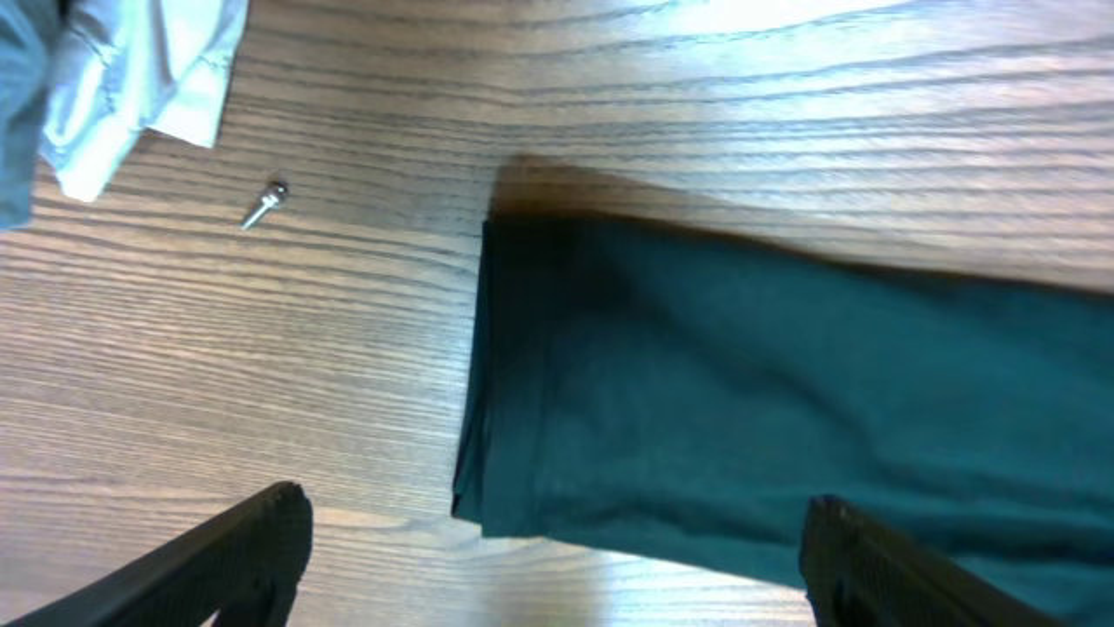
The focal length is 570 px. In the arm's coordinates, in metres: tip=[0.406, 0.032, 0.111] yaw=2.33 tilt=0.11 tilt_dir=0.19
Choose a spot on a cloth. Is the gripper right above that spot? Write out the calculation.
Cloth: pixel (721, 377)
Spot straight below the gripper: (577, 240)
Error right in the image ≈ 0.056 m
Error up in the image ≈ -0.052 m
Image right, in the arm's axes = (cos(yaw), sin(yaw)) = (cos(2.33), sin(2.33)) = (-0.688, 0.725)
Image up, in the arm's axes = (-sin(yaw), cos(yaw)) = (-0.725, -0.688)
Move = error right × image right + error up × image up = 0.056 × (-0.688, 0.725) + (-0.052) × (-0.725, -0.688) = (-0.001, 0.076) m
Goal = tip + move = (0.406, 0.032) + (-0.001, 0.076) = (0.405, 0.108) m
Length of the move = √((-0.001)² + 0.076²) = 0.076 m
Lined up (within 0.02 m)? 0.076 ≥ 0.02, so no
